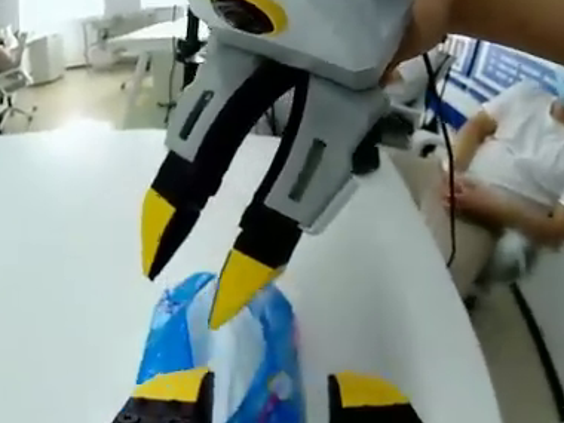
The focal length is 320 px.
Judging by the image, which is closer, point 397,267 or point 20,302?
point 20,302

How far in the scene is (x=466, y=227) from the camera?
73.3 cm

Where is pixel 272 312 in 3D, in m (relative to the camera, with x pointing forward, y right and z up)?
(0.187, -0.006, -0.062)

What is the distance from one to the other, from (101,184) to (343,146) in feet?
1.142

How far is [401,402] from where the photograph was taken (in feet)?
0.254

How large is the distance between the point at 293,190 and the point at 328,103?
0.039m

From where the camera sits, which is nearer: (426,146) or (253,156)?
(253,156)

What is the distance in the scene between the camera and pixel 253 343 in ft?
0.540

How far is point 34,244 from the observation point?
263 millimetres

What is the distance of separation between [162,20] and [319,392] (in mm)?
4306

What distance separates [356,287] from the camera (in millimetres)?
286

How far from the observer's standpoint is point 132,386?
0.181 m

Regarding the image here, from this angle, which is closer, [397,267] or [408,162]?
[397,267]

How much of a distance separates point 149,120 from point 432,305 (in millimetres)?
2429

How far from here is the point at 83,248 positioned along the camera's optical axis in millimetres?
272

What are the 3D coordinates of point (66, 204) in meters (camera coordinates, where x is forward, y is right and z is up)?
(0.319, -0.264, 0.012)

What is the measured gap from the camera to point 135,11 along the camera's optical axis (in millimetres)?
3149

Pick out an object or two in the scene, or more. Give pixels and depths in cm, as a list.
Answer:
- white round table [5,284]: 21.5 cm
